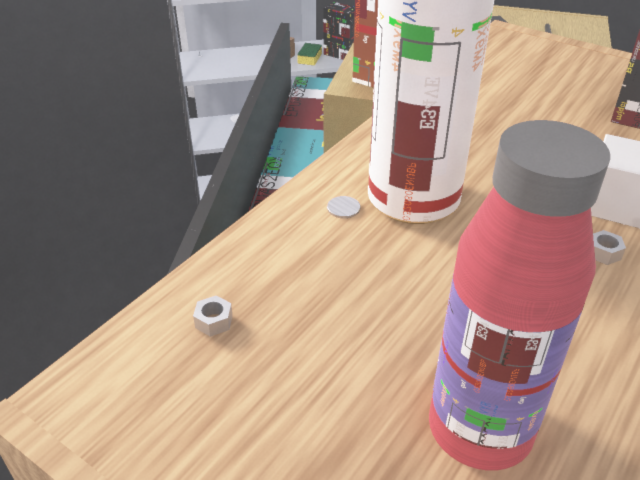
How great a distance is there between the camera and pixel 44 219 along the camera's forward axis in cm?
231.5

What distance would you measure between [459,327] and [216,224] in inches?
33.28

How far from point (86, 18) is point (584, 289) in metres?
3.917

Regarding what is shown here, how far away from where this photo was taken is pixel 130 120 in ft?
9.280

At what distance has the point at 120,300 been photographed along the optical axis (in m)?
2.016

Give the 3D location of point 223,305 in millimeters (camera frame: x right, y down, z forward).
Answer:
(-45, 30, 312)

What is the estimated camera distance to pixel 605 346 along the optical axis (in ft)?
0.997

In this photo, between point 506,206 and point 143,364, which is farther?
point 143,364

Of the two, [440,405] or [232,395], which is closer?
[440,405]

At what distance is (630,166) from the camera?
1.163 feet

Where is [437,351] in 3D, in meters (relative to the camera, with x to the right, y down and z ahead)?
(0.053, 0.050, 0.302)

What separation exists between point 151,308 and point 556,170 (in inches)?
8.25

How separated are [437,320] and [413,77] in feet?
0.375

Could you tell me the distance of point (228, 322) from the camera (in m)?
0.308

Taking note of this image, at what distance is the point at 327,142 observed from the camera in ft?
2.422

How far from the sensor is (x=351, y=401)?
0.922ft

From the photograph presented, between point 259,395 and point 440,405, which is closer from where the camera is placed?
point 440,405

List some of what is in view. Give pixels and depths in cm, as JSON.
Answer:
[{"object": "bottle", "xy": [517, 293], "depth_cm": 19.8}, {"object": "coin", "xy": [343, 207], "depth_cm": 38.0}]
